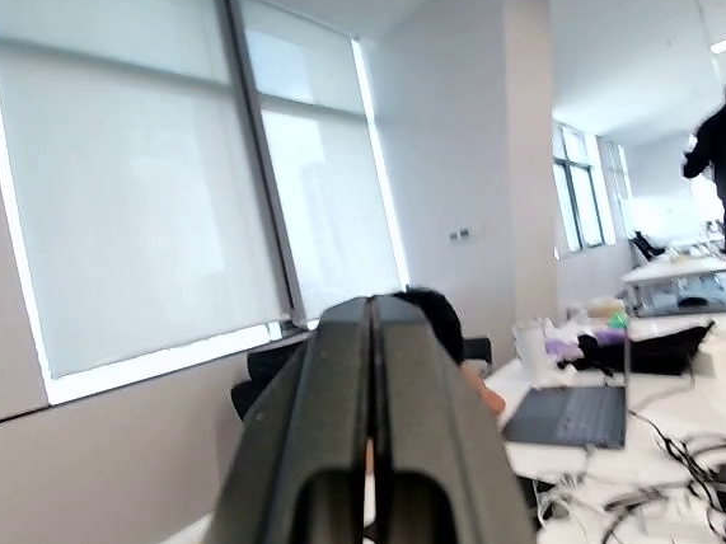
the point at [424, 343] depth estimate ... 7 cm
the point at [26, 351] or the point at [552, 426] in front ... the point at [552, 426]
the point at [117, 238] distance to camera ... 172 cm
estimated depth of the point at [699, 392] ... 86 cm
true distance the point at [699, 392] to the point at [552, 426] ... 36 cm
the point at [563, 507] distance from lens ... 57 cm
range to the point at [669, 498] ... 52 cm
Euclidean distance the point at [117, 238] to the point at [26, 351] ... 58 cm
